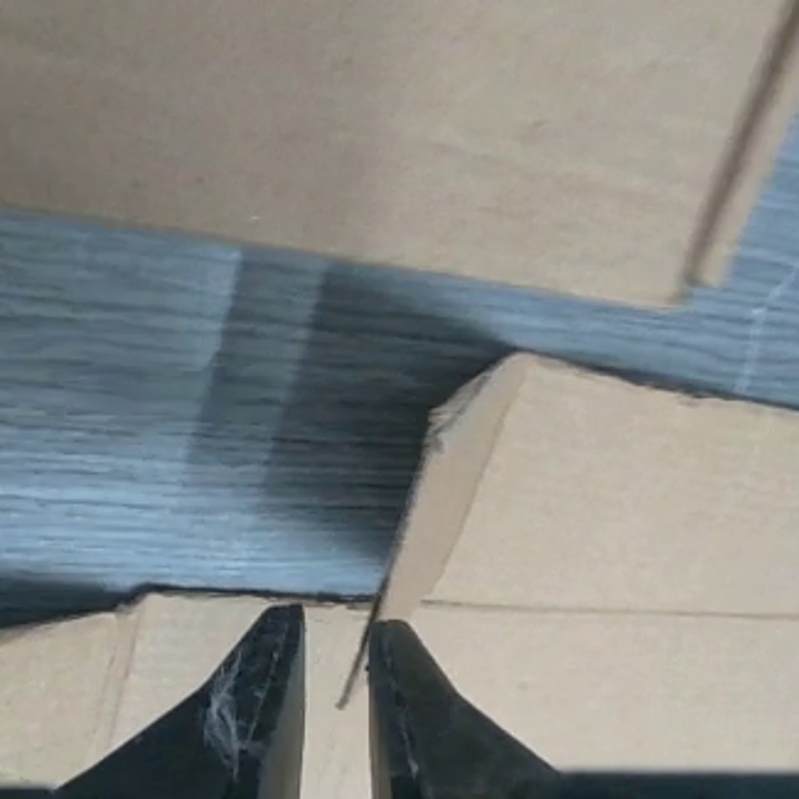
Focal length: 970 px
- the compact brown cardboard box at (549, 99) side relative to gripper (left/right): right
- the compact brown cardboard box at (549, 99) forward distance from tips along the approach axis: 0.014 meters
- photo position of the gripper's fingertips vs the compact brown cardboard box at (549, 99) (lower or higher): lower
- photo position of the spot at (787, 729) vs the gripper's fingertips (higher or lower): lower
